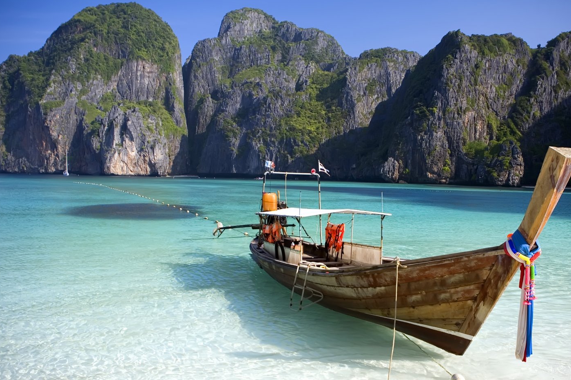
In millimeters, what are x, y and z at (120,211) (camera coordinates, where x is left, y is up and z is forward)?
(10823, -1532, 30972)

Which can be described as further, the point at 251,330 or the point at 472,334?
the point at 251,330

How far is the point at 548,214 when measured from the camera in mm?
4973

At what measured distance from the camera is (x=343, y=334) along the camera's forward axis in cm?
805

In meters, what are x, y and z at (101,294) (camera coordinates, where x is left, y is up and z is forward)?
(4.40, -2.54, 11.15)

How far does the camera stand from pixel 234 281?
12.3m

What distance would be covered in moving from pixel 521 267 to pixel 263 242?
8343mm

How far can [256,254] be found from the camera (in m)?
12.2

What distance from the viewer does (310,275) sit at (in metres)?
8.71

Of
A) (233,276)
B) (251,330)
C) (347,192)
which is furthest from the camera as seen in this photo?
(347,192)

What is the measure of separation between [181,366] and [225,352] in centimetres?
76

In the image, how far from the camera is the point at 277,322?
8807 millimetres

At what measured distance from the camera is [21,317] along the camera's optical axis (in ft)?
31.3

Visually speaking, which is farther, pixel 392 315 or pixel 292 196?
pixel 292 196

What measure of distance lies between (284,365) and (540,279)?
8.66 meters

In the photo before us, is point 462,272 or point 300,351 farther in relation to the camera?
point 300,351

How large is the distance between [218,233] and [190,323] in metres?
9.67

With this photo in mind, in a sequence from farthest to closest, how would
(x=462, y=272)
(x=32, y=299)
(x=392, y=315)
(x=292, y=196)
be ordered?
(x=292, y=196) > (x=32, y=299) > (x=392, y=315) > (x=462, y=272)

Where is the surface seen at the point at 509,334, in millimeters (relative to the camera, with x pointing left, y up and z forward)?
(-4119, -2676, 7812)

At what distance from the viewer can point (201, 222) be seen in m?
25.6

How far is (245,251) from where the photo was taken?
16850 mm

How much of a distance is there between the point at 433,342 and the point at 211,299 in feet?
18.3

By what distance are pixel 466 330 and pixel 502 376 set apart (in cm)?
95
